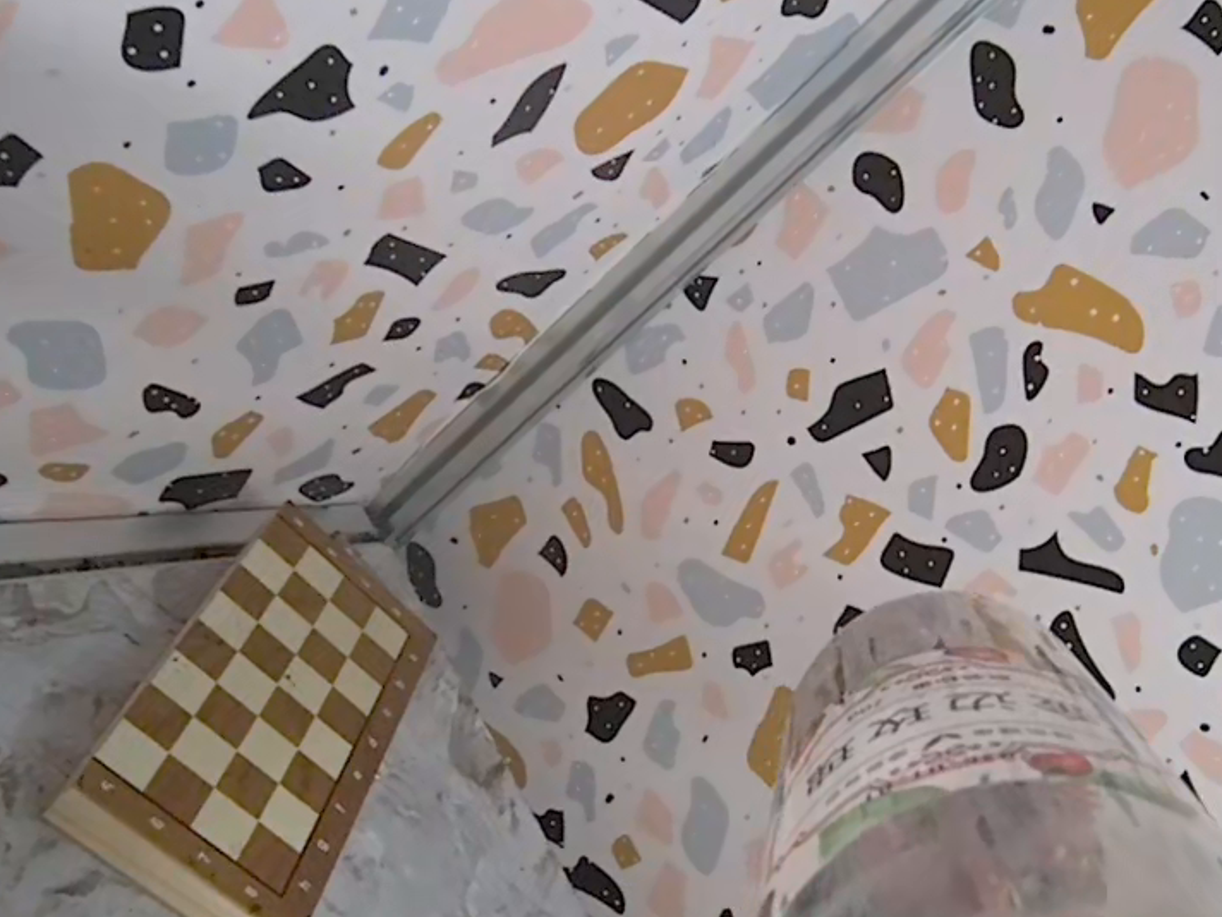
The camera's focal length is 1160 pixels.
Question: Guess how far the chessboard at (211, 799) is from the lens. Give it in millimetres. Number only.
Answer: 541

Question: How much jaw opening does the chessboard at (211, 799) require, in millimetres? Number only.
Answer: 118

